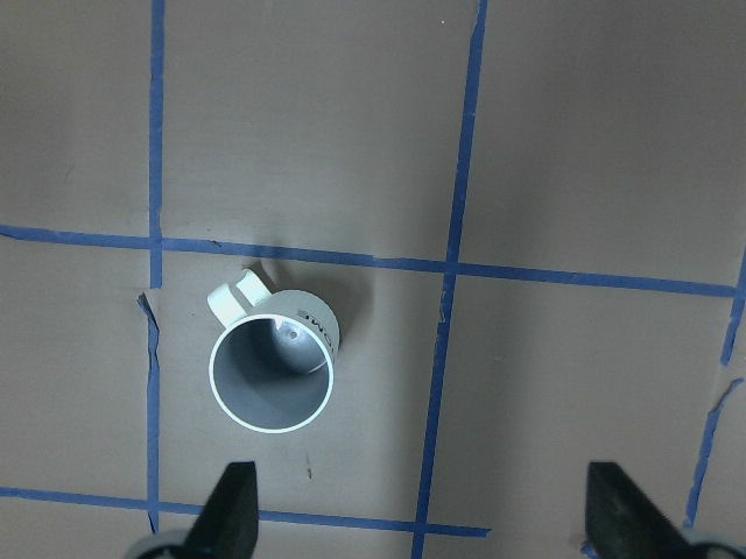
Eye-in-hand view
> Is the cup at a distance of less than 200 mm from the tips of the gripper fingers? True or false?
false
